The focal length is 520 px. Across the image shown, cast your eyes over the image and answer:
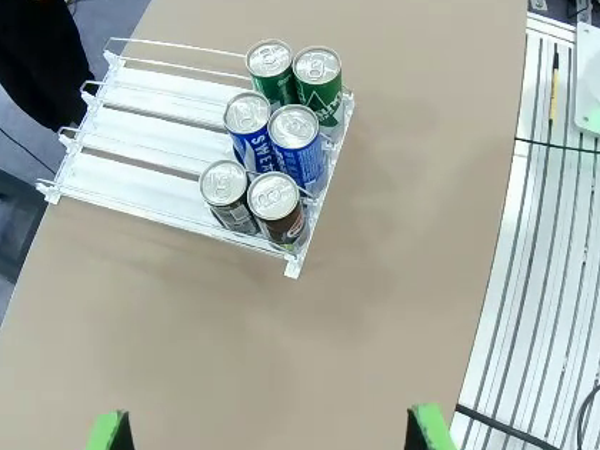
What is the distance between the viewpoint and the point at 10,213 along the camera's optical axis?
1638mm

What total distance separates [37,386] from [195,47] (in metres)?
0.532

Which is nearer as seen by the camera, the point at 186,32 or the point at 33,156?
the point at 186,32

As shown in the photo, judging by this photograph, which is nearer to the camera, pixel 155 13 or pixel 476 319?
pixel 476 319

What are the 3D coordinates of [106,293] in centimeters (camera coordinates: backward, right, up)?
(-62.4, -24.8, -8.6)

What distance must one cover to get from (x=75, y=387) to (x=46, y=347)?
7.0 cm

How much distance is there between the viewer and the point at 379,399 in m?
0.555

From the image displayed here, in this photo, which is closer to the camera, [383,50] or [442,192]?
[442,192]

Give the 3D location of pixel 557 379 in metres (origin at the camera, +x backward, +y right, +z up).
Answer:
(-0.660, 0.378, -0.217)

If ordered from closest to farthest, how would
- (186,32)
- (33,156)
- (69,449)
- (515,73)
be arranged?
1. (69,449)
2. (515,73)
3. (186,32)
4. (33,156)

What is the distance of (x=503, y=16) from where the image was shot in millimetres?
708

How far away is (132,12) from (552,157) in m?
1.848

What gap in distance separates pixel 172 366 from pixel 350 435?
0.743 ft

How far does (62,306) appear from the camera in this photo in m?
0.625

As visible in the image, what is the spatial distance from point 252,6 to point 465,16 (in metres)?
0.326

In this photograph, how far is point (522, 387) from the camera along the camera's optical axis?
2.177 ft

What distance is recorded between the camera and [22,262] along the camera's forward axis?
4.963 ft

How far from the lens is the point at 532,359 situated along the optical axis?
0.675 metres

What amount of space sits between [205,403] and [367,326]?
0.692 feet

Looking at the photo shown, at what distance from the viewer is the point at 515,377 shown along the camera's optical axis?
2.195 ft

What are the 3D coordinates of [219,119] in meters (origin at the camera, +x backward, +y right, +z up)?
(-0.683, -0.108, 0.144)

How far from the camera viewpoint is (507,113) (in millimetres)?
654

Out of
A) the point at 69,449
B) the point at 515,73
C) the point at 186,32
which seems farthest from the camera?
the point at 186,32
